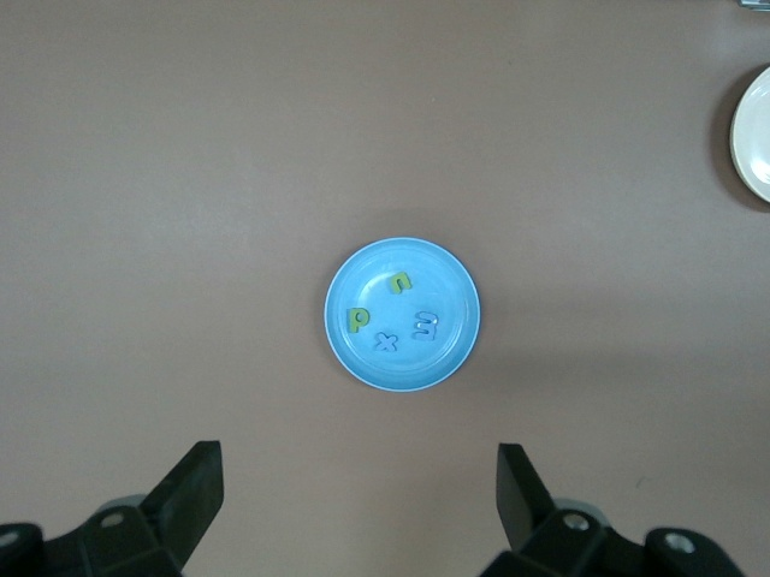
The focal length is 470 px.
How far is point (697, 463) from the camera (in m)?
0.656
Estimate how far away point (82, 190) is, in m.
0.597
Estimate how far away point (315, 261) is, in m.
0.615
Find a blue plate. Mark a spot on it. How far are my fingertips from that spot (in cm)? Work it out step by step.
Where the fingertips would meet: pixel (359, 469), depth ≈ 16.4 cm
Blue plate: pixel (451, 283), depth ≈ 61.3 cm
Ahead = object depth - fingertip depth = 61.3 - 16.4 = 44.9 cm
Right of the fingertips ≈ 9.3 cm
Down from the fingertips ≈ -7.6 cm
Straight-line distance = √(ahead² + right² + down²) = √(44.9² + 9.3² + (-7.6)²) = 46.5 cm
